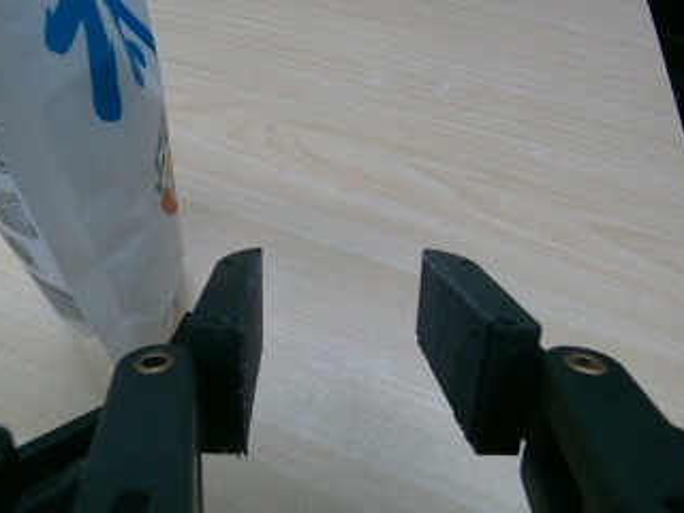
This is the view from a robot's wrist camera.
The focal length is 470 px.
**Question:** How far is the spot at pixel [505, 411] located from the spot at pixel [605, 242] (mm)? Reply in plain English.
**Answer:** The distance is about 179 millimetres.

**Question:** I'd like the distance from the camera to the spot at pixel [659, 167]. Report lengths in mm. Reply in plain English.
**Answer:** 266 millimetres, roughly.

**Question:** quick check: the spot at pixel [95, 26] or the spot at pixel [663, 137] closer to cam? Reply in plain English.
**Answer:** The spot at pixel [95, 26], by the look of it.

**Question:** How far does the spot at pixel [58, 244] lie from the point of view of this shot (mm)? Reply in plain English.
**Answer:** 97 millimetres from the camera.

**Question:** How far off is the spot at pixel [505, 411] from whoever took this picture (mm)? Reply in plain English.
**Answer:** Maybe 77 millimetres.

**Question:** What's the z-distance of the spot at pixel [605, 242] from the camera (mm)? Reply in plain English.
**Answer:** That's 225 millimetres.

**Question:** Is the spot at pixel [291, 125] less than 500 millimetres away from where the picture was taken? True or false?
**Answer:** true

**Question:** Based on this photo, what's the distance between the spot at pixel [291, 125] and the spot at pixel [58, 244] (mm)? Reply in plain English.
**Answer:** approx 173 millimetres

